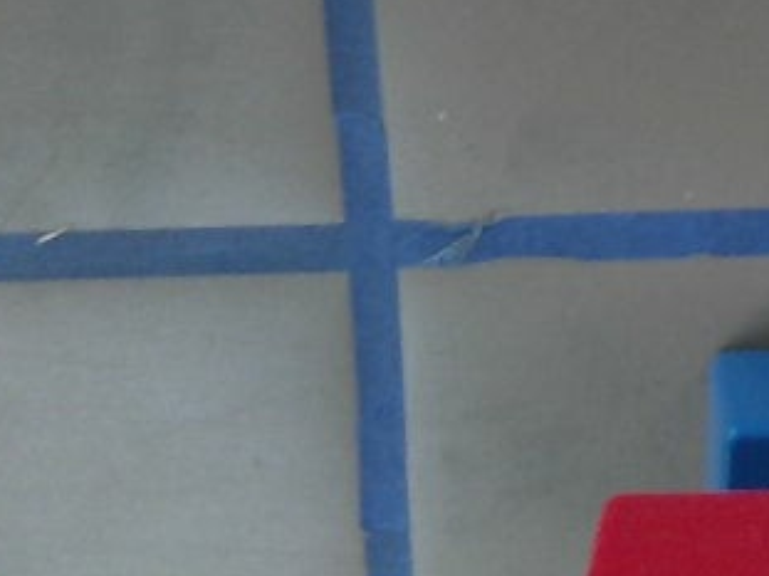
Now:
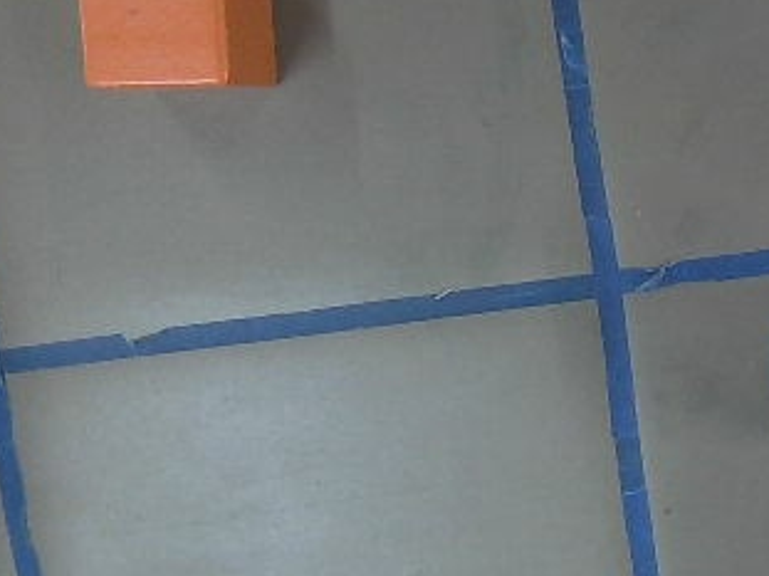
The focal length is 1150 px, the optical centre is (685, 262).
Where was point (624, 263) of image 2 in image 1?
[405, 210]
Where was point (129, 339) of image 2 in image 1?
out of view
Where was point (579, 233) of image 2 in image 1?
[324, 145]
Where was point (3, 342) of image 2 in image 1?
out of view
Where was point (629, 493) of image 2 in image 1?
out of view
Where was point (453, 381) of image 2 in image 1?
[66, 399]
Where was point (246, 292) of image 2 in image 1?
out of view
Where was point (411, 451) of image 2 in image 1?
out of view
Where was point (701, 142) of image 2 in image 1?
out of view
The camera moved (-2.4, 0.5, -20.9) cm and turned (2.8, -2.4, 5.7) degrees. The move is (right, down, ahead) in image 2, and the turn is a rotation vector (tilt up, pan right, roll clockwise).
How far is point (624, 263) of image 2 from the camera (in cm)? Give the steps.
Match in image 1: (405, 210)
Lens distortion: small
Corrected for the turn = (405, 210) rotated by (-2.8, 2.4, -5.7) degrees = (455, 292)
Shift in x = 455 − 624 = -169 px
Pixels from centre = 455 − 685 = -230 px
Depth = (focal length × move right − pixels from centre × move ahead) ÷ shift = (1150 × (-2.4) − (-230) × (-20.9)) ÷ (-169) = (-2760 − 4807) ÷ (-169) = -7567 ÷ (-169) = 44.8 cm
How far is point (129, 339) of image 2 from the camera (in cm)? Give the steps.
Match in image 1: out of view, so can't triangulate
Depth by eye ≈ 44.8 cm
